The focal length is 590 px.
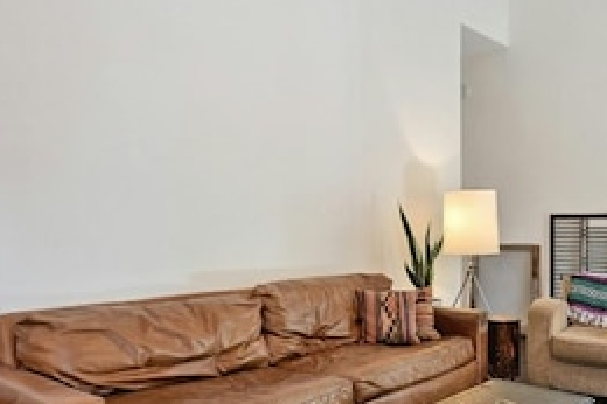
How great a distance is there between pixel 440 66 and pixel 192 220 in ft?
9.61

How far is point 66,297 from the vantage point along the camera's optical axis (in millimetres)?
3062

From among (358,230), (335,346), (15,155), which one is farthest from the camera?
(358,230)

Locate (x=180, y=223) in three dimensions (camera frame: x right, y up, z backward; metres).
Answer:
(-0.67, -0.13, -3.52)

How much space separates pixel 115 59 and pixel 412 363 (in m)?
2.29

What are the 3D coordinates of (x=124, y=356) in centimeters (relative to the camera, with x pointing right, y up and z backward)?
(-77, -70, -276)

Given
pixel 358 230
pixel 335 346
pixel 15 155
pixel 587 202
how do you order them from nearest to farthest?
1. pixel 15 155
2. pixel 335 346
3. pixel 358 230
4. pixel 587 202

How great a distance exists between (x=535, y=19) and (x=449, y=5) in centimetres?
117

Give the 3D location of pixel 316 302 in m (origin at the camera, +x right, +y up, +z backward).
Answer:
(0.11, -0.63, -3.69)

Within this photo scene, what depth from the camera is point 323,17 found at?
435 centimetres

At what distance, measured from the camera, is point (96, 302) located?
3133mm

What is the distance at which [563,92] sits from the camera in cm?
576

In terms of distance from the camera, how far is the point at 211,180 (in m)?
3.66

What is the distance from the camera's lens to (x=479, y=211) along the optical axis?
15.2 ft

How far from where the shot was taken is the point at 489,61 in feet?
21.0

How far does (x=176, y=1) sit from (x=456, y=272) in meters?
3.45

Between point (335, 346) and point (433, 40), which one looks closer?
point (335, 346)

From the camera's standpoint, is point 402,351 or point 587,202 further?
point 587,202

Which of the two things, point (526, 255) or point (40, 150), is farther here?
point (526, 255)

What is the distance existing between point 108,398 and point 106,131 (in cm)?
134

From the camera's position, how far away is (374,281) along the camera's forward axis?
13.8 ft

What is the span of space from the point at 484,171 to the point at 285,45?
3.24 meters

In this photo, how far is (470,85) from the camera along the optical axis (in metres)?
6.59
